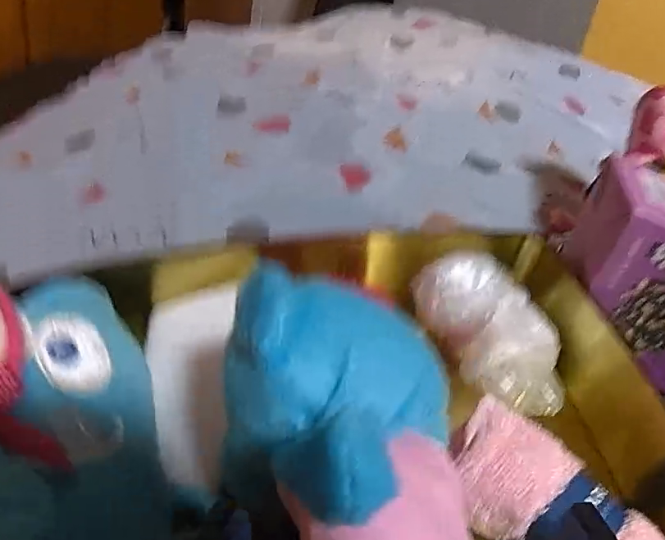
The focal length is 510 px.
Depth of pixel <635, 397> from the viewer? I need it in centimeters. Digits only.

18.8

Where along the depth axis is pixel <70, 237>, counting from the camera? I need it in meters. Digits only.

0.314

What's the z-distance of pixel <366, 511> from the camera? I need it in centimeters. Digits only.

8.5

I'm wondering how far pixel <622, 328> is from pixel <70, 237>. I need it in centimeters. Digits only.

34.3

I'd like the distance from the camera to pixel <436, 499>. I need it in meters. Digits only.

0.101

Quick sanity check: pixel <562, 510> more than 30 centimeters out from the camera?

no

